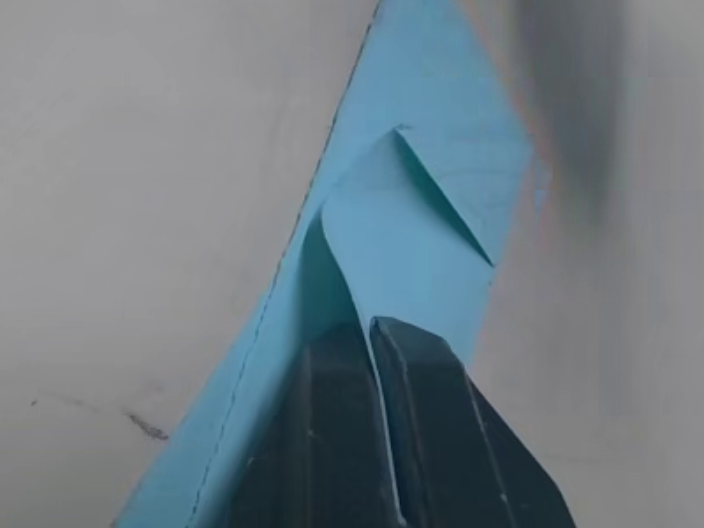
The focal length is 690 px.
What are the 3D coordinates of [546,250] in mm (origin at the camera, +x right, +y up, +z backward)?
(41, 3, -148)

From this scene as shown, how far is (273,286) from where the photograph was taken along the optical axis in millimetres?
101

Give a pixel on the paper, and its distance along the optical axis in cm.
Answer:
(430, 205), 12.2 cm

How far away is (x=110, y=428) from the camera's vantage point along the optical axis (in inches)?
3.29

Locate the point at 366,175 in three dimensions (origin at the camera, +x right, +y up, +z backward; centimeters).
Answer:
(0.2, 1.5, -11.4)

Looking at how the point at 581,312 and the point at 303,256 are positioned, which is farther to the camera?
the point at 581,312

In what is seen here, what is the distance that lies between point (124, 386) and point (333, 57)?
0.068m

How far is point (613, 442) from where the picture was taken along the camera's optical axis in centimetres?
14.2

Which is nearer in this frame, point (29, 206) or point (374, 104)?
point (29, 206)

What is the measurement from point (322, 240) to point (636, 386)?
8.7cm

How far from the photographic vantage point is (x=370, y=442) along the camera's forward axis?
0.232 feet

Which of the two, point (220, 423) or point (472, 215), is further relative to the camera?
point (472, 215)

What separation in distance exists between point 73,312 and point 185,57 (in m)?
0.044

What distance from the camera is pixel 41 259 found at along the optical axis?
3.35 inches

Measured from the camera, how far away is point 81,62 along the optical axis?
3.76 inches

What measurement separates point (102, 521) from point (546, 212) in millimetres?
110

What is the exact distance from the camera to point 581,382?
0.466 ft

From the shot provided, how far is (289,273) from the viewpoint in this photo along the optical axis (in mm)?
102
